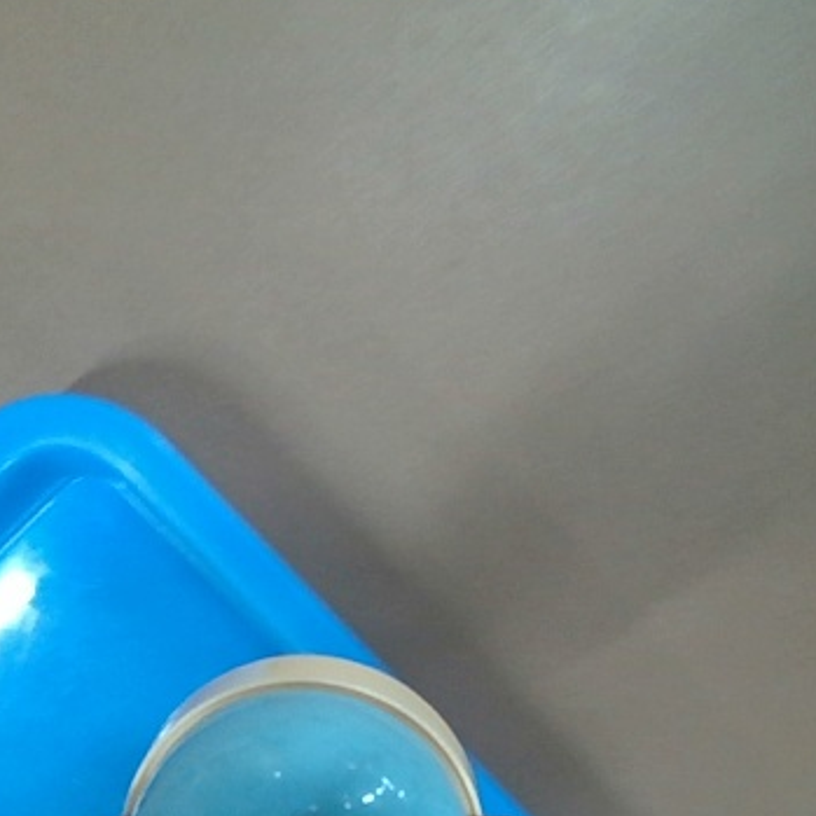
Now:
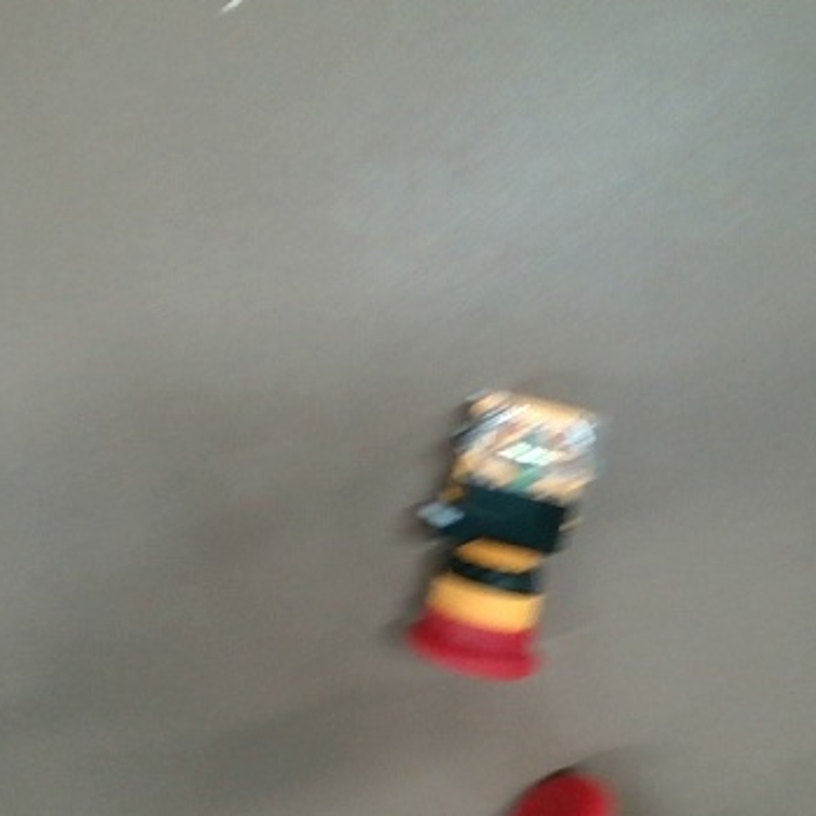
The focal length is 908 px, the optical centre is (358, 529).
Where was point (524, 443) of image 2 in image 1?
out of view
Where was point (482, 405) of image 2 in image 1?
out of view
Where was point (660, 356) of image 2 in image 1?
out of view
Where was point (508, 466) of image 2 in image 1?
out of view
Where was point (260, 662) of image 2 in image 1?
out of view
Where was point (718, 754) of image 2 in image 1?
out of view
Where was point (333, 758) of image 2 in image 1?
out of view
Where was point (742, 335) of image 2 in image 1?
out of view
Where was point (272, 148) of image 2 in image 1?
out of view
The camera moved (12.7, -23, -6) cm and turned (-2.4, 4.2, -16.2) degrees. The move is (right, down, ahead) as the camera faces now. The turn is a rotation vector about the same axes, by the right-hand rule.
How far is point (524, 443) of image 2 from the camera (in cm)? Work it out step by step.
Match in image 1: out of view, so can't triangulate
Estimated depth: about 24.4 cm
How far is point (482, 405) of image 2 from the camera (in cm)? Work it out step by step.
Match in image 1: out of view, so can't triangulate
Estimated depth: about 24.9 cm
